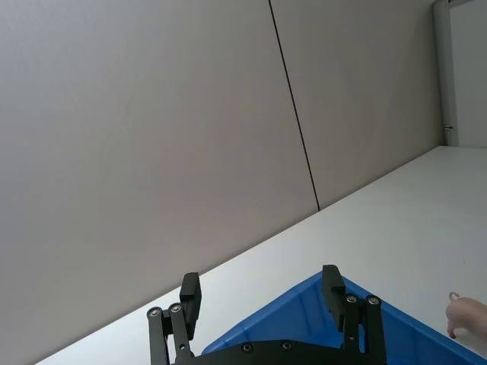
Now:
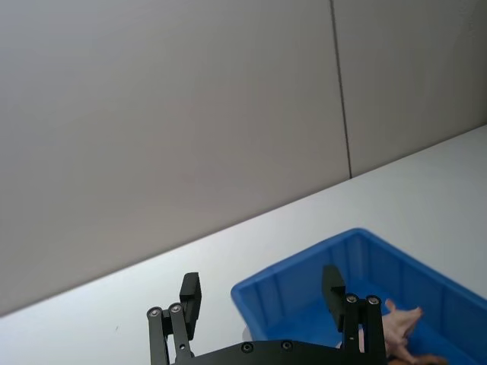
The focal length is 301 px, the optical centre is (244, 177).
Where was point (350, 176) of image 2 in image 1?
[318, 209]
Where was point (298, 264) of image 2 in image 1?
[269, 317]
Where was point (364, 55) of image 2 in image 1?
[317, 94]
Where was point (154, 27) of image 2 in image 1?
[106, 82]
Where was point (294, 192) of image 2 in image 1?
[264, 231]
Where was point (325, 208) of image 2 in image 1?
[295, 246]
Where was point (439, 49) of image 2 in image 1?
[384, 83]
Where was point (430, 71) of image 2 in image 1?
[379, 104]
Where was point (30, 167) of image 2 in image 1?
out of view
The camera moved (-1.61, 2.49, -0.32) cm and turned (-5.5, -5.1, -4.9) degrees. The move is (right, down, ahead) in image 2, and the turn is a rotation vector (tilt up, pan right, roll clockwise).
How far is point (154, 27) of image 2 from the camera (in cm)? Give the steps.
Match in image 1: (106, 82)
Lens distortion: small
Corrected for the turn = (106, 82) rotated by (5.5, 5.1, 4.9) degrees = (143, 43)
Disparity in y = 43 - 27 = 16 px
Pixels from centre = 43 - 177 = -134 px
Depth = (focal length · move down - pixels from centre · move ahead) / disparity = (301 · 2.49 - (-134) · (-0.32)) / 16 = (749.49 - 42.88) / 16 = 706.61 / 16 = 44.2 cm
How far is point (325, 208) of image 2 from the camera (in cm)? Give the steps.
Match in image 1: (295, 246)
Lens distortion: small
Corrected for the turn = (295, 246) rotated by (5.5, 5.1, 4.9) degrees = (317, 222)
Disparity in y = 222 - 208 = 14 px
Pixels from centre = 222 - 177 = 45 px
Depth = (focal length · move down - pixels from centre · move ahead) / disparity = (301 · 2.49 - 45 · (-0.32)) / 14 = (749.49 - (-14.4)) / 14 = 763.89 / 14 = 54.6 cm
